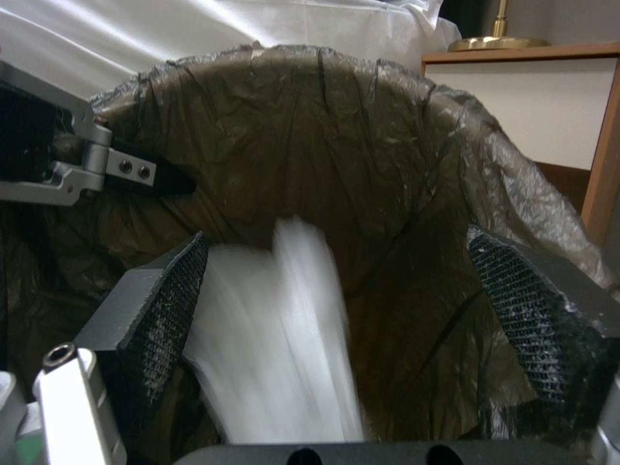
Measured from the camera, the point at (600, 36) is 29.2 inches away.
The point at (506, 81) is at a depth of 25.5 inches.
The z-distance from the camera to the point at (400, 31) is 29.9 inches.
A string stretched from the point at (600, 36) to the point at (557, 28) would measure 3.6 inches.
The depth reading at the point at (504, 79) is 25.6 inches.
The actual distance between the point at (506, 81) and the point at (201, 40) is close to 23.9 inches.
